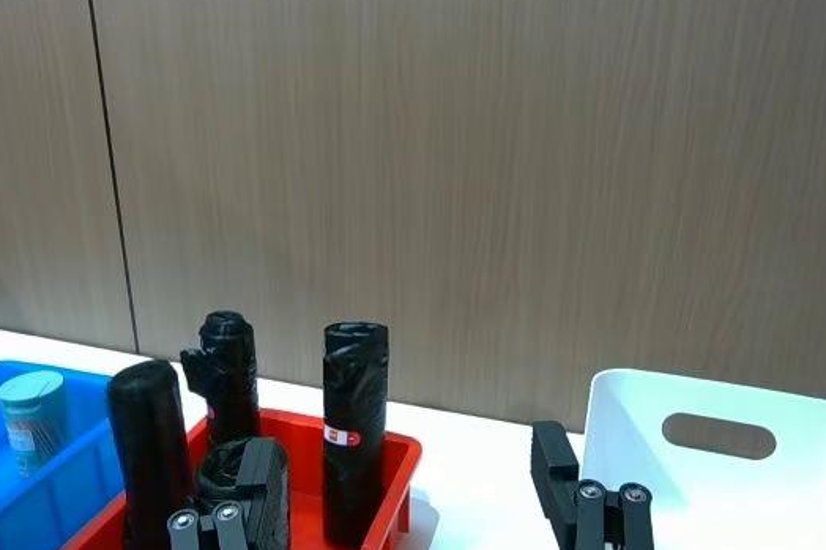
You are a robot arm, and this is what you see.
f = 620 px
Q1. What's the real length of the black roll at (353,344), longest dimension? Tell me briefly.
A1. Looks like 16.3 centimeters.

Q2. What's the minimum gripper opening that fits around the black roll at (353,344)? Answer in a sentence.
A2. I'd put it at 4.0 centimeters.

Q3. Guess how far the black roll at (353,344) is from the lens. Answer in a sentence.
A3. Its depth is about 41.8 centimeters.

